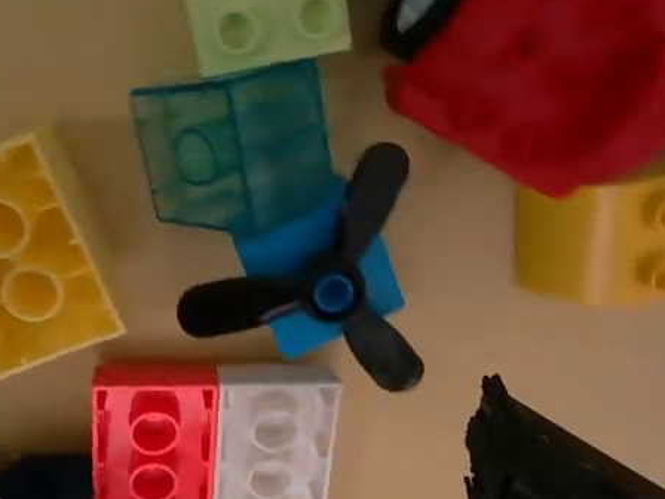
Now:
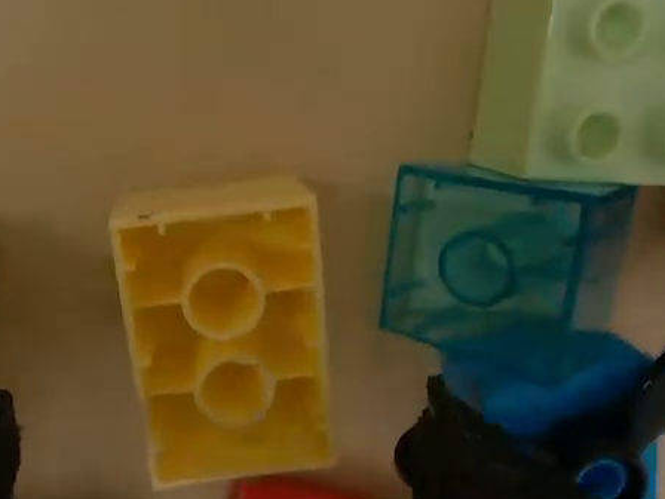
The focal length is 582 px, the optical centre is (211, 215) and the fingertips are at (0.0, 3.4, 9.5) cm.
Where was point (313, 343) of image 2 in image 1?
[75, 243]
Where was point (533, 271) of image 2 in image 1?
[223, 148]
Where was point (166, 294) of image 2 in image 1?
out of view
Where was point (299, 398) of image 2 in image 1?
[91, 289]
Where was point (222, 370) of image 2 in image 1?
[18, 280]
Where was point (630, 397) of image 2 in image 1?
[342, 219]
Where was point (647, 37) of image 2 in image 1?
out of view
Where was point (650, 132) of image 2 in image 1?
[285, 17]
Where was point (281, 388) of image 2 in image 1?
[68, 284]
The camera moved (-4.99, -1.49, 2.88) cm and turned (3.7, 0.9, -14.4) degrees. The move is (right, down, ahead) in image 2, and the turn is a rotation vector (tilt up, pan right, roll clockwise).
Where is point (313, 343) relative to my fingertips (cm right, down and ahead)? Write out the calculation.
Match in image 1: (75, 243)
Lens distortion: small
With the camera's turn undone = (75, 243) rotated by (-3.7, -0.9, 14.4) degrees = (58, 244)
Shift in x = 58 - 313 = -255 px
Pixels from centre = 58 - 211 = -153 px
Depth = (focal length · move right - pixels from centre · move ahead) / shift = (582 · (-4.99) - (-153) · 2.88) / (-255) = (-2904.18 - (-440.64)) / (-255) = -2463.54 / (-255) = 9.7 cm
Right of the camera = (x - centre x) · depth / focal length = (313 - 211) · 9.7 / 582 = 1.7 cm
Down from the camera = (y - centre y) · depth / focal length = (343 - 215) · 9.7 / 582 = 2.1 cm
Offset = (right, down, depth) - fingertips = (1.7, 2.1, 9.7) - (0.0, 3.4, 9.5) = (1.7, -1.3, 0.2) cm
Between the fingers? maybe
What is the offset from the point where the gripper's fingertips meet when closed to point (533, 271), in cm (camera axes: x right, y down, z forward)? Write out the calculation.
Match in image 1: (223, 148)
Lens distortion: small
With the camera's turn undone = (223, 148) rotated by (-3.7, -0.9, 14.4) degrees = (225, 189)
Shift in x = 225 - 533 = -308 px
Pixels from centre = 225 - 211 = 14 px
Depth = (focal length · move right - pixels from centre · move ahead) / shift = (582 · (-4.99) - 14 · 2.88) / (-308) = (-2904.18 - 40.32) / (-308) = -2944.5 / (-308) = 9.6 cm
Right of the camera = (x - centre x) · depth / focal length = (533 - 211) · 9.6 / 582 = 5.3 cm
Down from the camera = (y - centre y) · depth / focal length = (271 - 215) · 9.6 / 582 = 0.9 cm
Offset = (right, down, depth) - fingertips = (5.3, 0.9, 9.6) - (0.0, 3.4, 9.5) = (5.3, -2.5, 0.1) cm
Between the fingers? no
